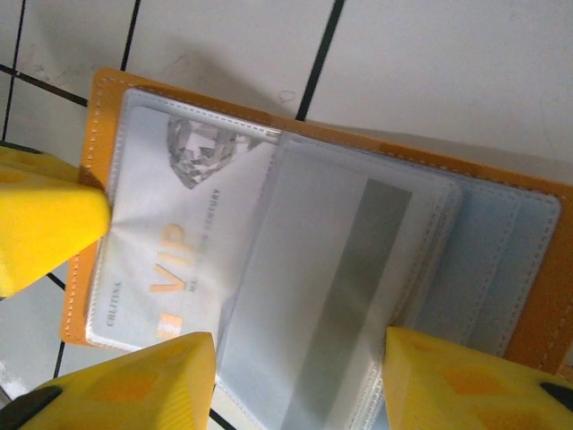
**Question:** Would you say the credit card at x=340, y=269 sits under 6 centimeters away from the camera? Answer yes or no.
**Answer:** No.

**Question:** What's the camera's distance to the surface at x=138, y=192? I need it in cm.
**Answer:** Approximately 11.9 centimeters.

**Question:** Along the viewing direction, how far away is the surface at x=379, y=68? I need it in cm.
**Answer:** Approximately 10.9 centimeters.

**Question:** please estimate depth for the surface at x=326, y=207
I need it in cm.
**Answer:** Approximately 10.0 centimeters.

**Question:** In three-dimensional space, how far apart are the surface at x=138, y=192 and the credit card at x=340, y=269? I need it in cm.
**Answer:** Approximately 7.2 centimeters.

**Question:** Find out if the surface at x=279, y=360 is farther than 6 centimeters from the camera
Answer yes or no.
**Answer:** Yes.

